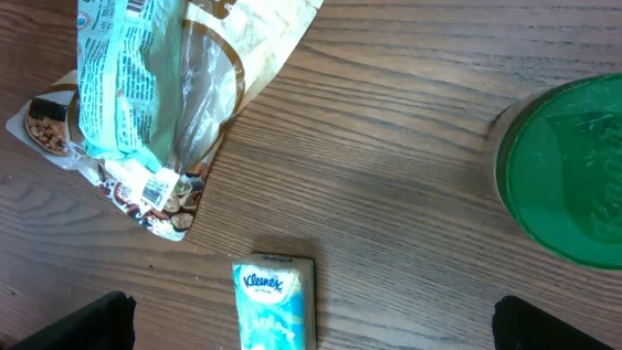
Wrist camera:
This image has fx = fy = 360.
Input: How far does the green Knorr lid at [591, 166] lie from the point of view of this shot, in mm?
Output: about 115 millimetres
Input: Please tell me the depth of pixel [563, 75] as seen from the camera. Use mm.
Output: about 182 millimetres
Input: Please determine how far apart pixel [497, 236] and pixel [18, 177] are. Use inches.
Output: about 16.8 inches
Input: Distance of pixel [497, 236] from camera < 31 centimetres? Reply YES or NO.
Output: YES
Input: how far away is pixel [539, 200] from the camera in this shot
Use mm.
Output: about 121 millimetres
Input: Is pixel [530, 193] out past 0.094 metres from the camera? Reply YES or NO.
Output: YES
